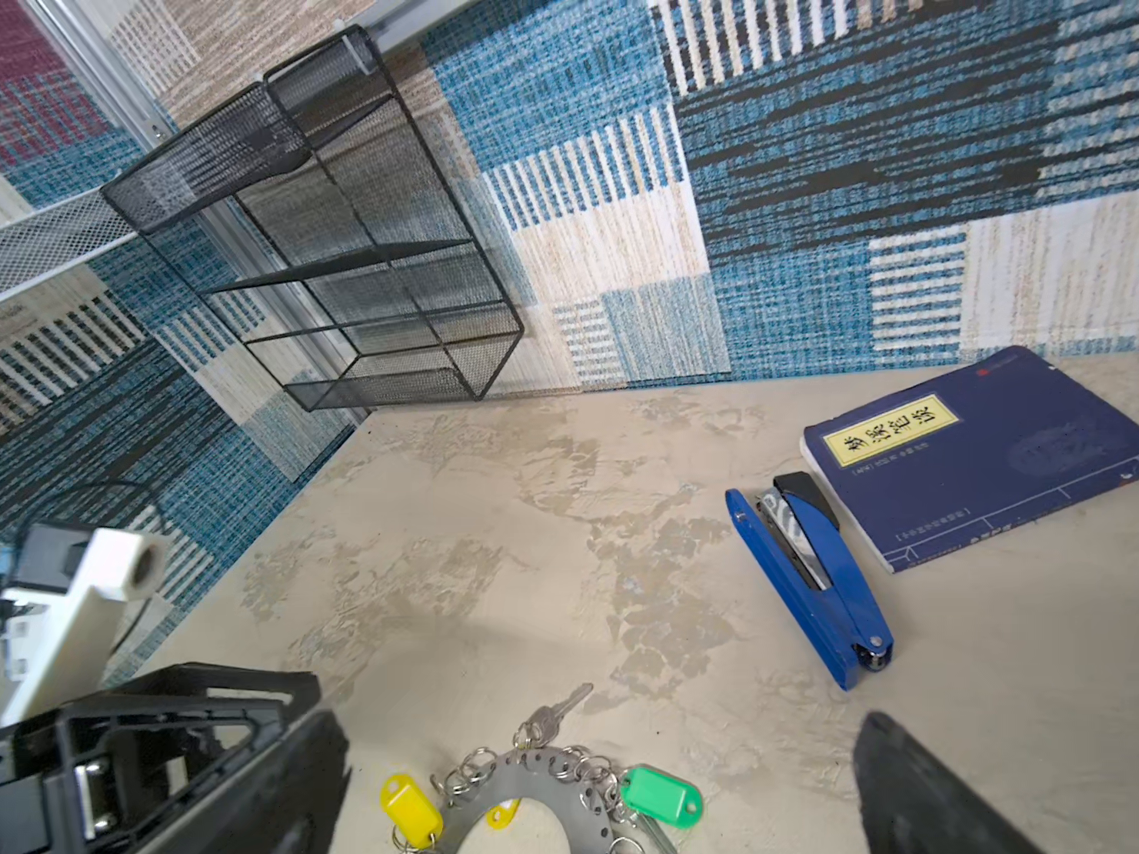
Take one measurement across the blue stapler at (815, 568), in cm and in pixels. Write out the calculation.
Real size ≈ 13.5 cm
Edges: (767, 490), (878, 670)
Apparent size = √((878 - 767)² + (670 - 490)²) = 211 px
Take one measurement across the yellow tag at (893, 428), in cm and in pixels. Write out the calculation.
Real size ≈ 9.3 cm
Edges: (832, 453), (946, 407)
Apparent size = √((946 - 832)² + (453 - 407)²) = 123 px
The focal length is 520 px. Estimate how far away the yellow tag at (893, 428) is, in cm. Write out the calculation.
Distance = focal length · real size / apparent size = 520 · 9.3 / 123 = 39.3 cm
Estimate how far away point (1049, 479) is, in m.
0.34
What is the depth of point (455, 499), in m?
0.59
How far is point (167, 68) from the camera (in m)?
0.59
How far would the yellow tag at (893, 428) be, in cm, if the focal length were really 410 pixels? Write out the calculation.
Distance = focal length · real size / apparent size = 410 · 9.3 / 123 = 31.0 cm
